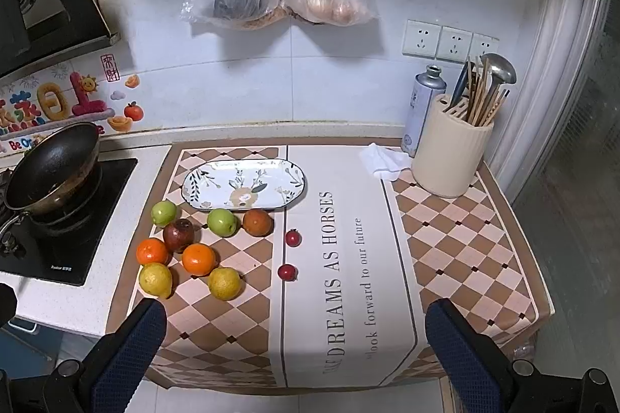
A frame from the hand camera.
Input: Dragging a cursor across the photo from the right edge to the left edge, which would it pass first, the white tissue or the round yellow fruit @ (223, 282)?
Output: the white tissue
Input: Would tapping the cream utensil holder @ (450, 152) from the left move it closer to the middle of the image?
Output: no
Input: First claim: the round yellow fruit @ (223, 282) is not nearer the camera than the white tissue. Second claim: the white tissue is not nearer the camera than the round yellow fruit @ (223, 282). Which is mistaken, the second claim or the first claim?
Output: the first claim
Input: Which side of the white tissue is the round yellow fruit @ (223, 282) on, left or right?
Output: left
Input: Should the camera swing right or left to carry the cream utensil holder @ (450, 152) away from the centre of the view?
Output: left
